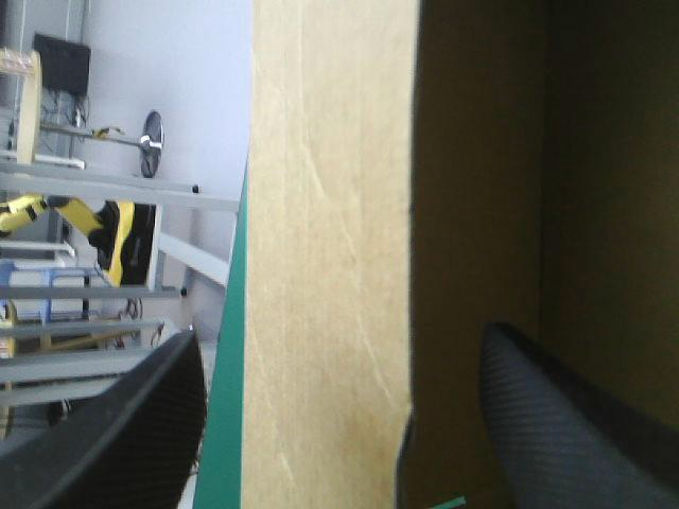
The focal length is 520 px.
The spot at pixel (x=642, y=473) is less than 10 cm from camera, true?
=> yes
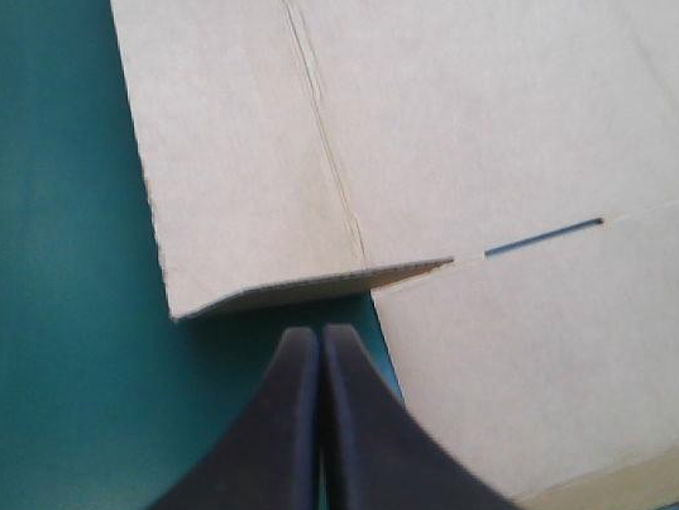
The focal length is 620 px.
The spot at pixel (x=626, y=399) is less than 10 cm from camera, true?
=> no
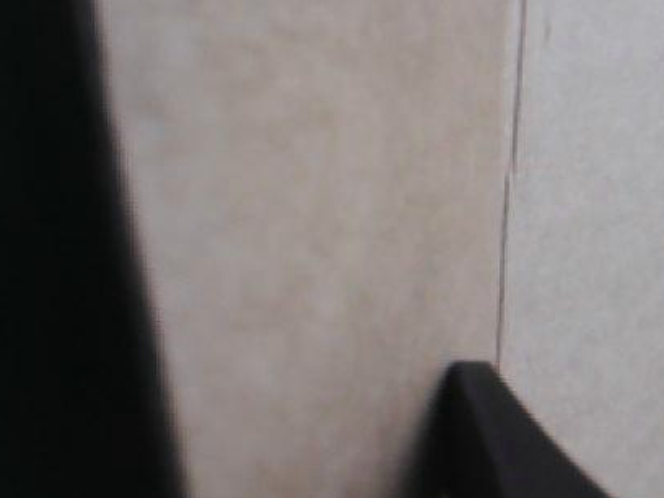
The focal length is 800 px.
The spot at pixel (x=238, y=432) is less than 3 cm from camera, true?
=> no
